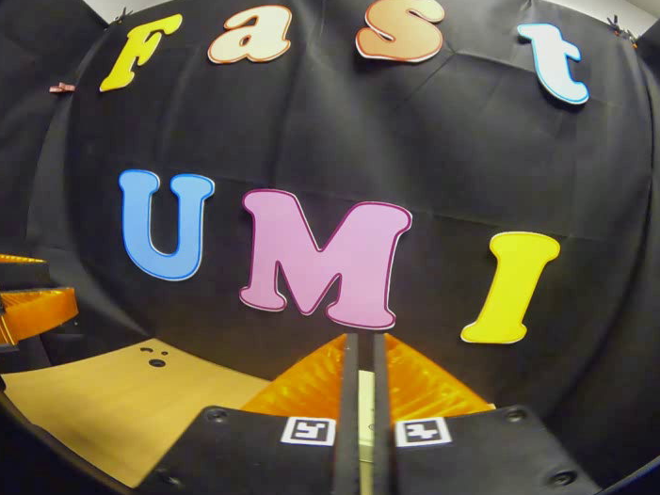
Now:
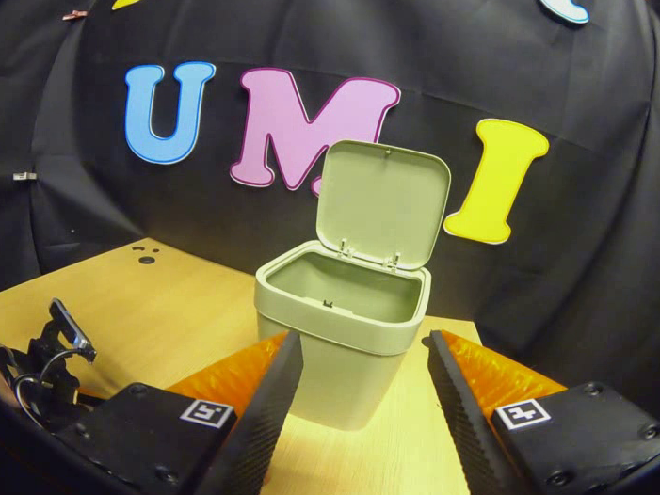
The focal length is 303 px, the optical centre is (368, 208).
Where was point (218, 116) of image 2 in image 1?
[222, 240]
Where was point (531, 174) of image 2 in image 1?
[544, 276]
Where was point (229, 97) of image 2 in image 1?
[231, 219]
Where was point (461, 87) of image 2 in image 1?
[473, 203]
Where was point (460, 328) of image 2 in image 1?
hidden
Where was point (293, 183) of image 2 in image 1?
[307, 309]
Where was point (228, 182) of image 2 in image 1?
[238, 304]
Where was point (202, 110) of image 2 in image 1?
[204, 230]
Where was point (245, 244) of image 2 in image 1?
[260, 355]
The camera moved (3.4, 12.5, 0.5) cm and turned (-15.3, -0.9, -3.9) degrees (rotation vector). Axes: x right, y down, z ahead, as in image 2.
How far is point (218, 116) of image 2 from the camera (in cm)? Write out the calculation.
Same point in image 1: (222, 240)
Lens distortion: too large to triangulate
Depth ≈ 61.8 cm
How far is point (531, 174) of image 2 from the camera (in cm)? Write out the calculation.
Same point in image 1: (544, 276)
Lens distortion: too large to triangulate
Depth ≈ 57.5 cm
